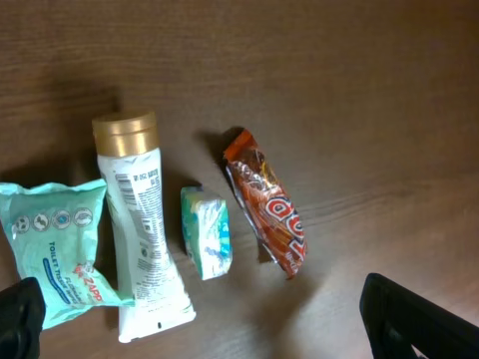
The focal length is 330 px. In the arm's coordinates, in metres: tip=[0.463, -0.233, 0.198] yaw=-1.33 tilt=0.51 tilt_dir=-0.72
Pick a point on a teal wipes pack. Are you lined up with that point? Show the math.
Teal wipes pack: pixel (51, 212)
Spot straight below the gripper: (111, 188)
Error right in the picture ≈ -0.042 m
Error up in the picture ≈ -0.017 m
Picture right, in the arm's axes = (cos(yaw), sin(yaw)) = (cos(-1.33), sin(-1.33)) = (0.238, -0.971)
Picture up, in the arm's axes = (-sin(yaw), cos(yaw)) = (0.971, 0.238)
Move = error right · picture right + error up · picture up = -0.042 · (0.238, -0.971) + (-0.017) · (0.971, 0.238) = (-0.027, 0.037) m
New position = tip + move = (0.463, -0.233) + (-0.027, 0.037) = (0.436, -0.196) m
Length of the move = √((-0.027)² + 0.037²) = 0.046 m
Lined up (within 0.02 m)? 0.046 ≥ 0.02, so no
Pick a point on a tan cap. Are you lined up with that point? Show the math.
Tan cap: pixel (125, 130)
Spot straight below the gripper: (111, 188)
Error right in the picture ≈ 0.010 m
Error up in the picture ≈ 0.044 m
Picture right, in the arm's axes = (cos(yaw), sin(yaw)) = (cos(-1.33), sin(-1.33)) = (0.238, -0.971)
Picture up, in the arm's axes = (-sin(yaw), cos(yaw)) = (0.971, 0.238)
Move = error right · picture right + error up · picture up = 0.010 · (0.238, -0.971) + 0.044 · (0.971, 0.238) = (0.045, 0.001) m
New position = tip + move = (0.463, -0.233) + (0.045, 0.001) = (0.508, -0.232) m
Length of the move = √(0.045² + 0.001²) = 0.045 m
Lined up (within 0.02 m)? 0.045 ≥ 0.02, so no
